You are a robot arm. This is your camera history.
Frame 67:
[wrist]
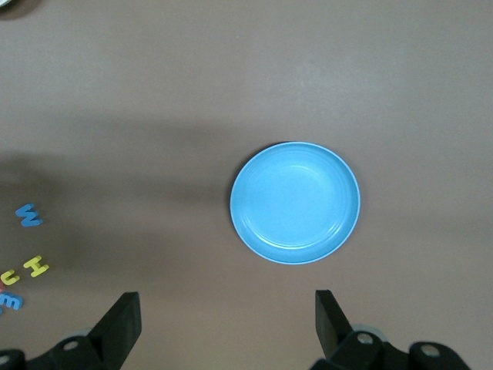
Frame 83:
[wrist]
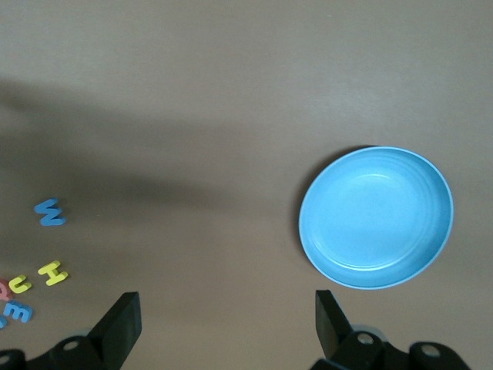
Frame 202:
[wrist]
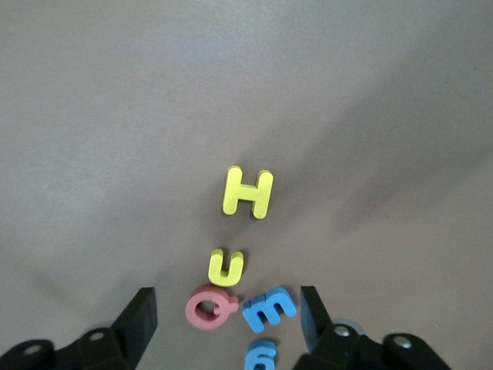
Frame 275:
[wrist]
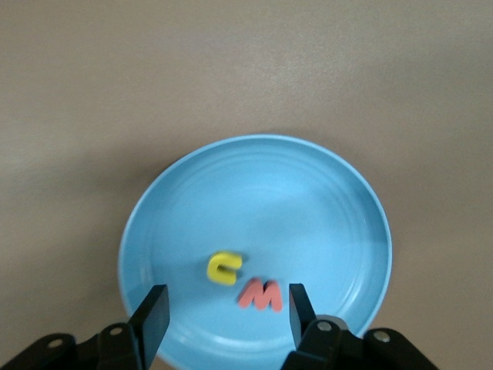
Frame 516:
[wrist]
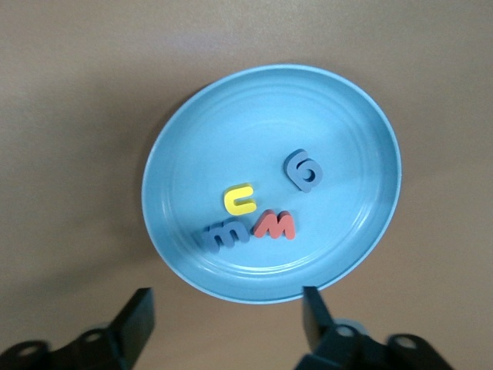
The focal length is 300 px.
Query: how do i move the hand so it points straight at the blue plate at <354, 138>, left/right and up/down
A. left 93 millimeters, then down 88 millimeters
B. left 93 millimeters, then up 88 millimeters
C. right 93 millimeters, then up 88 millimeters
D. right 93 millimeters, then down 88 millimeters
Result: C
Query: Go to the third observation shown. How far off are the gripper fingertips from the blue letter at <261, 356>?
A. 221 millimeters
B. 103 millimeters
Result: B
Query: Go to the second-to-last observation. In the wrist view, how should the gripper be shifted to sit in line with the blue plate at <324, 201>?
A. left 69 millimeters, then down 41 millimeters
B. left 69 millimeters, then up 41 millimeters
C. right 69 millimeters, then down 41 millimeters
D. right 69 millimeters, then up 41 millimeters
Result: D
